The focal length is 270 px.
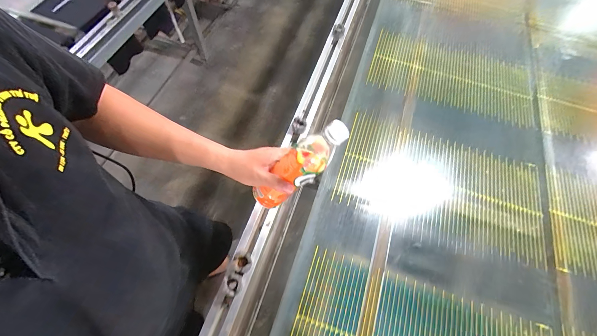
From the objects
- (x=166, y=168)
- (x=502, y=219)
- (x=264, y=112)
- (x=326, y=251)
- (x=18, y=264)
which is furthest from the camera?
(x=264, y=112)

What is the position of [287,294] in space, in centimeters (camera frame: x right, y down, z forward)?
(-2.3, 25.7, 54.0)

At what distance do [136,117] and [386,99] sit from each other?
2.051 feet

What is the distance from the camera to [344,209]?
2.077 feet

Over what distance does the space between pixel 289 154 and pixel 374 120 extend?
0.365m

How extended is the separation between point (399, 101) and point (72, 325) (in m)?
0.785

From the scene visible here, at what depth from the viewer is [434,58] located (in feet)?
2.831

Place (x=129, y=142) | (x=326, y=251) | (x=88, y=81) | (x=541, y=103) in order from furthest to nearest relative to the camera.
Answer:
1. (x=541, y=103)
2. (x=326, y=251)
3. (x=129, y=142)
4. (x=88, y=81)

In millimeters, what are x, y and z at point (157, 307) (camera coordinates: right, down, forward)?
(-190, 189, 359)

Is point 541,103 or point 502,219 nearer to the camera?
point 502,219

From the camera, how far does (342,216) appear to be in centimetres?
62.4

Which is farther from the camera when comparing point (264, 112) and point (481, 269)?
point (264, 112)

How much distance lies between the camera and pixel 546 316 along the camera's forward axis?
54.4cm

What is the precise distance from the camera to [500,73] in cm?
88.9

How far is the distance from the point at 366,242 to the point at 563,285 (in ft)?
1.427

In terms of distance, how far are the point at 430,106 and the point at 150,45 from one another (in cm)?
211.9

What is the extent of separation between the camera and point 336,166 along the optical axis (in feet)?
2.135

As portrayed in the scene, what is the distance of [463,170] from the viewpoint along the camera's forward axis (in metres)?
0.686

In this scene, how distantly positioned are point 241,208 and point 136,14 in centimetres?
103.3

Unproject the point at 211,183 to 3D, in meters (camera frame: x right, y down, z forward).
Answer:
(-0.467, 0.082, 1.419)

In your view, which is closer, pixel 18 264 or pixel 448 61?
pixel 18 264

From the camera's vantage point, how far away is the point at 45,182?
21.8 centimetres

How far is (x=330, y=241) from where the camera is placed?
0.594 m
